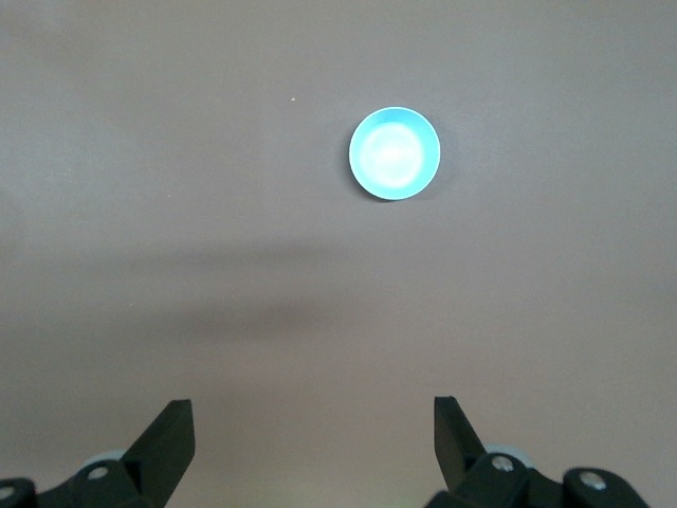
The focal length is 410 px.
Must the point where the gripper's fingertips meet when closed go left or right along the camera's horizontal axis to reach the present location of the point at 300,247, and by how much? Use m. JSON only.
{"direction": "left", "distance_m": 0.048}

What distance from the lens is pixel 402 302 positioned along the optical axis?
61.4cm

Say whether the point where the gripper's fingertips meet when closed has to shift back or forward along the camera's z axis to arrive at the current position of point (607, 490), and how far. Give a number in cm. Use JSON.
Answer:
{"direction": "back", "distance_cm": 7.3}

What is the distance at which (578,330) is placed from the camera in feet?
2.018

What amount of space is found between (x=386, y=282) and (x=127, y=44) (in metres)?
0.495

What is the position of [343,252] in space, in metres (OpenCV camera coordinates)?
(0.003, -0.005, 0.604)

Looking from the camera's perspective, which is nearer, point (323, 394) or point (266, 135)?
point (266, 135)

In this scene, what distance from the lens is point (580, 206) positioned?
58.6 cm

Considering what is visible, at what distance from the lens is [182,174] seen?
1.936 feet

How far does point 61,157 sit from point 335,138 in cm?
39.9

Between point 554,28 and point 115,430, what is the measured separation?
889mm

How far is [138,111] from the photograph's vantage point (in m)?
0.577

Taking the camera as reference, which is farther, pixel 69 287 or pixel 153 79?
pixel 69 287

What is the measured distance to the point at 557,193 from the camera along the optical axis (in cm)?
58.4

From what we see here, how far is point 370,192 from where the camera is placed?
0.567m

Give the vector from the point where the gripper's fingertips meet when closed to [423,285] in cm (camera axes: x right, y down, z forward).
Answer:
(13.3, -1.6, 44.5)

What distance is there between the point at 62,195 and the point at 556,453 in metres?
0.858

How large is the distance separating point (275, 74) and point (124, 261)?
0.355 metres

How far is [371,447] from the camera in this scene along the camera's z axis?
65.3 cm

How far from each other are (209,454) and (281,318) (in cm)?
26.3

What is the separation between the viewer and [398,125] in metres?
0.569

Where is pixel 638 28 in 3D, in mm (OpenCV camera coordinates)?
(400, -306, 547)

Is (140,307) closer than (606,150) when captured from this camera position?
No

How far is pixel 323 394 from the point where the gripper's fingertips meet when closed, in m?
0.501

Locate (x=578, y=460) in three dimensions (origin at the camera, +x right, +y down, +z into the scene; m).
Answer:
(0.379, 0.329, 0.649)
